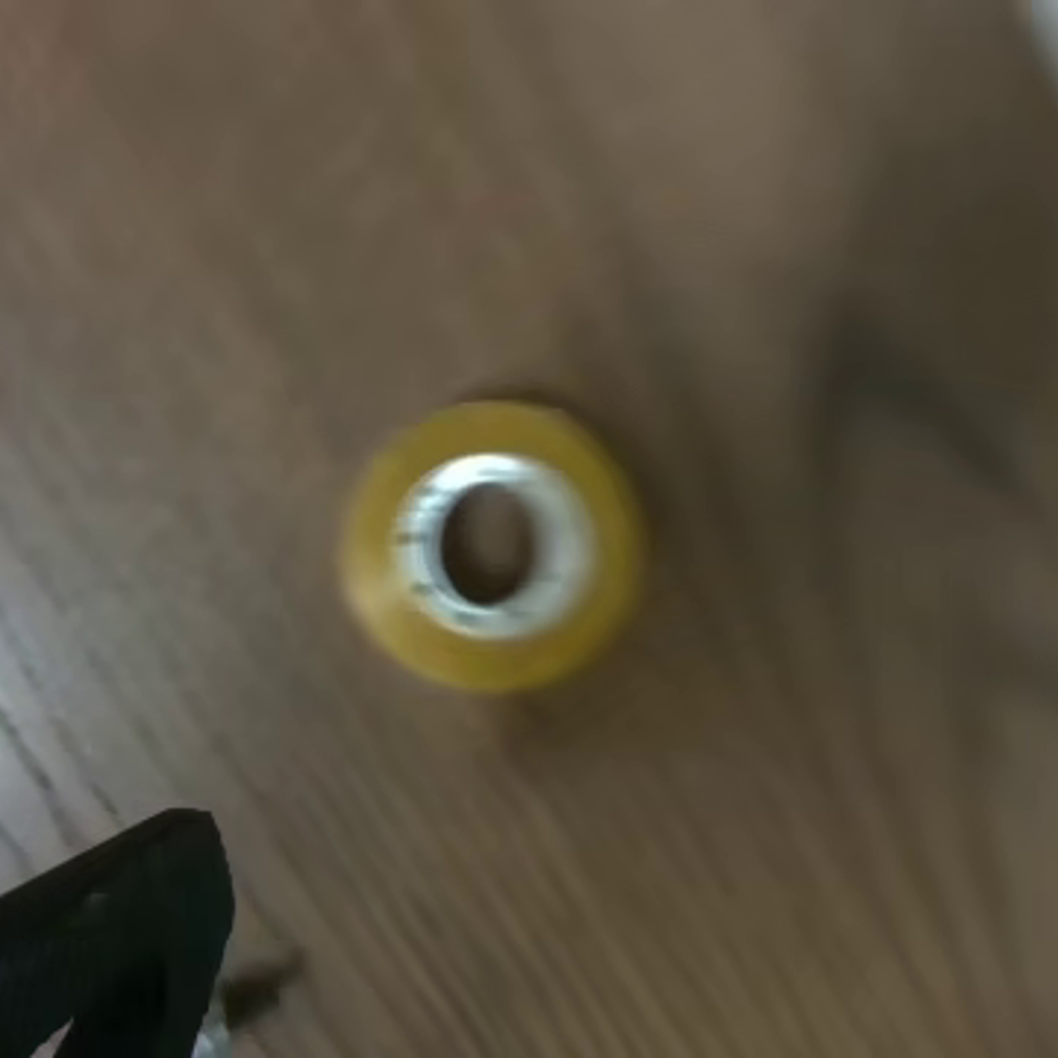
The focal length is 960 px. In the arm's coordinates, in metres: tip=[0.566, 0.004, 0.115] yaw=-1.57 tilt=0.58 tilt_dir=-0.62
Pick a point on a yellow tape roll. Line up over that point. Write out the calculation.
Yellow tape roll: at (495, 648)
Going straight down, the gripper lands at: (478, 705)
Gap right in the image ≈ 0.003 m
Gap up in the image ≈ 0.011 m
Image right, in the arm's axes = (cos(yaw), sin(yaw)) = (cos(-1.57), sin(-1.57)) = (0.001, -1.000)
Image up, in the arm's axes = (-sin(yaw), cos(yaw)) = (1.000, 0.001)
Move = gap right * image right + gap up * image up = 0.003 * (0.001, -1.000) + 0.011 * (1.000, 0.001) = (0.011, -0.003) m
Goal = tip + move = (0.566, 0.004) + (0.011, -0.003) = (0.577, 0.001) m
Length of the move = sqrt(0.011^2 + (-0.003)^2) = 0.011 m
Lined up to begin with (within 0.02 m)? 0.011 < 0.02, so yes
